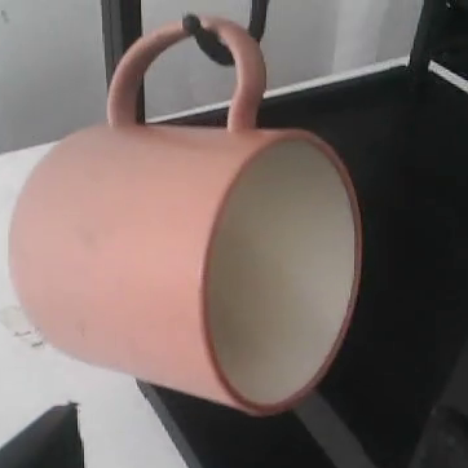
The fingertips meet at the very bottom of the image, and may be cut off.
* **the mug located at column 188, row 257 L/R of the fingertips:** Left
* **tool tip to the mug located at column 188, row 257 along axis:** 0.05m
